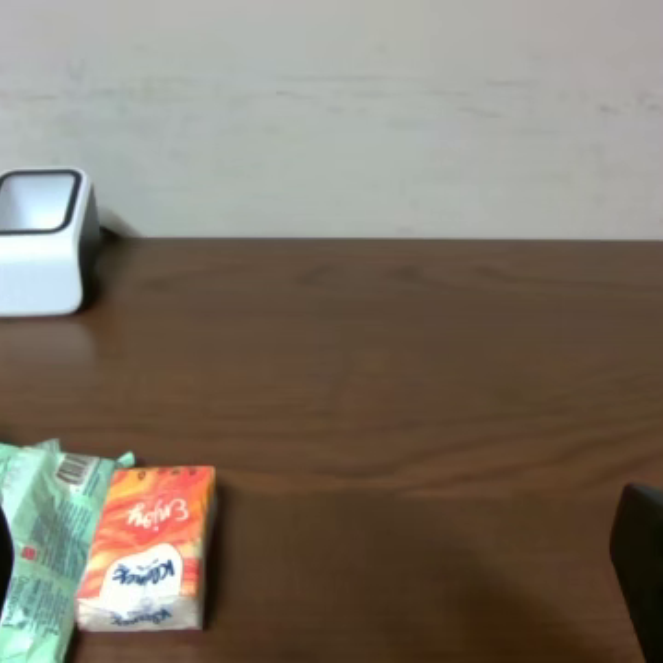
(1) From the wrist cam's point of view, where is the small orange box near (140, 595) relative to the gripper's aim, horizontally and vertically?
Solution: 0.065 m left, 0.126 m down
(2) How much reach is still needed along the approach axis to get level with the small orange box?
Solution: 0.101 m
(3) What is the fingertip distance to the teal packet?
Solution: 0.225 m
